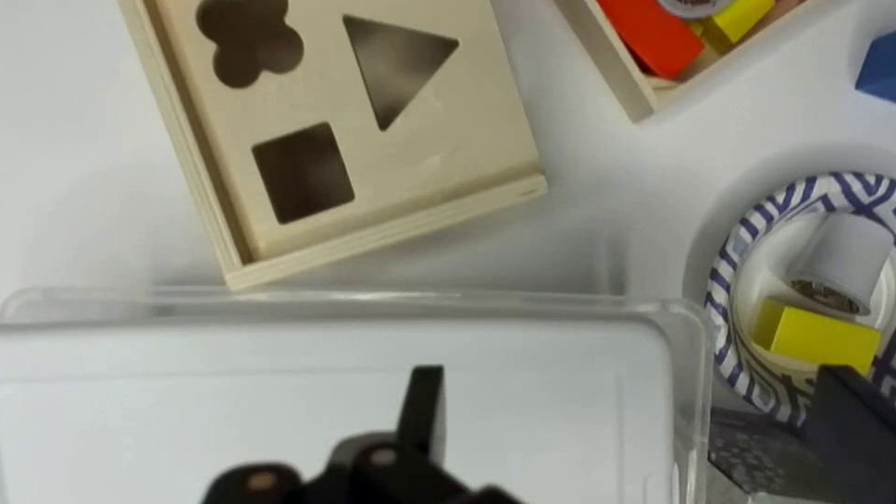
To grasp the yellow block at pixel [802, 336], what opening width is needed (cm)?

2.8 centimeters

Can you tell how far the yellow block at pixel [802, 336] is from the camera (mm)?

391 millimeters

